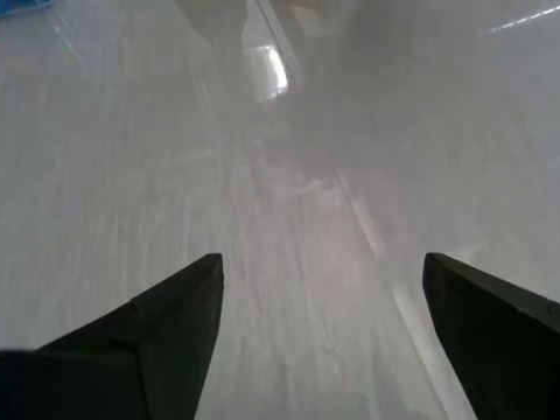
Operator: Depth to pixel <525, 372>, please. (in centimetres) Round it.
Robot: That's 7cm.
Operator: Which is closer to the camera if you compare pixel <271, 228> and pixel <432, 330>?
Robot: Pixel <432, 330> is nearer the lens.
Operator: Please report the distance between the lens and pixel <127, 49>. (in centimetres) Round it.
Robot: Its depth is about 31cm.
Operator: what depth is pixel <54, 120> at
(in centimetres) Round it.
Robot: 27cm, roughly.
